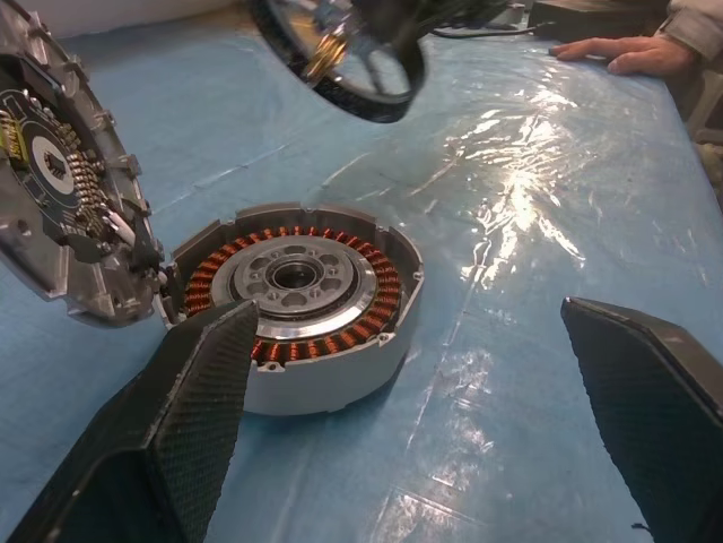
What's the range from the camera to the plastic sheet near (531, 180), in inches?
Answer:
~11.4 in
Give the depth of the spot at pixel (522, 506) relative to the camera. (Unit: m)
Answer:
~0.123 m
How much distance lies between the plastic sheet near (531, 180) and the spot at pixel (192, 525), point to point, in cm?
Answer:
~27.8 cm
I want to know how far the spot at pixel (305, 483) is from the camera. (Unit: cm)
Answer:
~12.7 cm
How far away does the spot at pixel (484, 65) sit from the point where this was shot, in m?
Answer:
~0.525 m
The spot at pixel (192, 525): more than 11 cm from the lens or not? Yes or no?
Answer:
no
